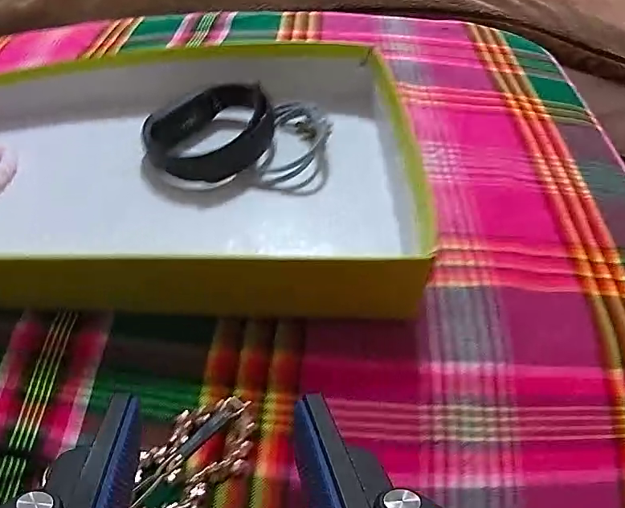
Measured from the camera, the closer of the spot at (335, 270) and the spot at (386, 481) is the spot at (386, 481).
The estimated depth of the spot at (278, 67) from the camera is 25.1 cm.
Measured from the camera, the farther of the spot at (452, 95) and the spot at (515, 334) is the spot at (452, 95).
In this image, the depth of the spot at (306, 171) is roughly 22.0 cm.
